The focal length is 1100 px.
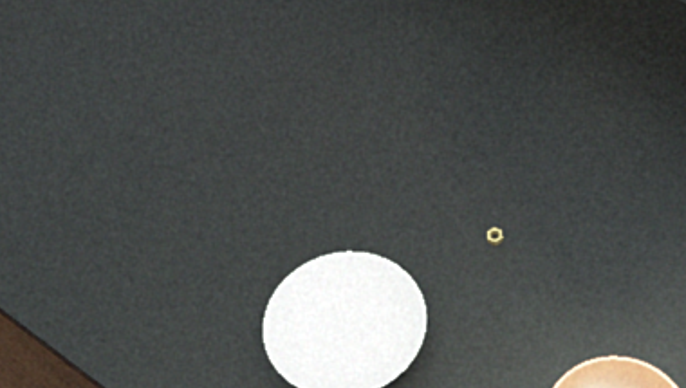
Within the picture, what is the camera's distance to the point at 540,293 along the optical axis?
1.139m

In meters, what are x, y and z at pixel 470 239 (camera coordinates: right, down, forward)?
(0.137, 0.049, 1.189)

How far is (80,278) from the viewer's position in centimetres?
123.1

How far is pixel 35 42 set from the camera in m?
1.433

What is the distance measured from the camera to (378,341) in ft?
3.712

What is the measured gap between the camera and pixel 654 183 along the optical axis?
3.920 feet

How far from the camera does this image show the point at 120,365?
45.86 inches

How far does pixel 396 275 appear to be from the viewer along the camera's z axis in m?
1.141

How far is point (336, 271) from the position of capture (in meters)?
1.163

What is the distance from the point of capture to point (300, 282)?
115.6 cm

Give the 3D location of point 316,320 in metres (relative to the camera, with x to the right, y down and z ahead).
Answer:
(-0.027, 0.132, 1.156)
